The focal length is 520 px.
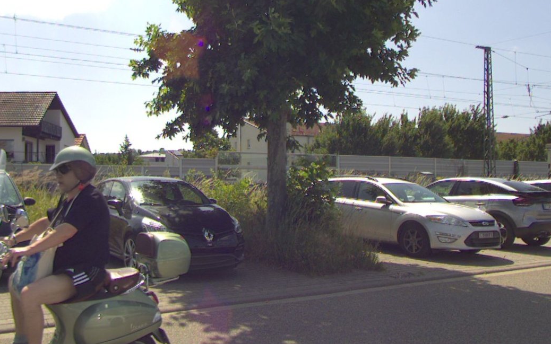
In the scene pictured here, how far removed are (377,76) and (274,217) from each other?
299 cm

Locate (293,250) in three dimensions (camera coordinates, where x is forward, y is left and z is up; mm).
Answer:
(8294, -262, -1192)

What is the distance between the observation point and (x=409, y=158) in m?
43.3

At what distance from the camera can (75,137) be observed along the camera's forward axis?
5420 centimetres

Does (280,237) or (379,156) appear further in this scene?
(379,156)

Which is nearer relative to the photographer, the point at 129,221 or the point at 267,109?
the point at 129,221

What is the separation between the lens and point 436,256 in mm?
9964

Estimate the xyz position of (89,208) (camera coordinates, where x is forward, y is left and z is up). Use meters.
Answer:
(3.62, 1.33, -0.25)

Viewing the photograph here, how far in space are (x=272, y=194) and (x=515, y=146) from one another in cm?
6071

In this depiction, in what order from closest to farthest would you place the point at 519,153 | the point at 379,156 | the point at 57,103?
the point at 379,156 → the point at 57,103 → the point at 519,153

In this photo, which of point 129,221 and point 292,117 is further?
point 292,117

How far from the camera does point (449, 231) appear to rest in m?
9.92

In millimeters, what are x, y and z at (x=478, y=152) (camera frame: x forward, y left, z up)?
(51813, -18860, 1713)

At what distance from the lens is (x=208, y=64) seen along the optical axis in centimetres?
944

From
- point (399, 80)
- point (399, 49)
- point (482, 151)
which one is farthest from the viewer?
point (482, 151)

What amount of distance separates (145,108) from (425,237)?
6241mm

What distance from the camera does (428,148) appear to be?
47557mm

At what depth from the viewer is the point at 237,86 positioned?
26.4 ft

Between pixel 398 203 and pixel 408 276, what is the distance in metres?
2.89

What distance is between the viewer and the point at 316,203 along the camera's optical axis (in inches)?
372

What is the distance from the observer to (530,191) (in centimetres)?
1205

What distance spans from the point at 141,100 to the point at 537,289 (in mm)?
7451

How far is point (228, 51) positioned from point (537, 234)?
876 centimetres
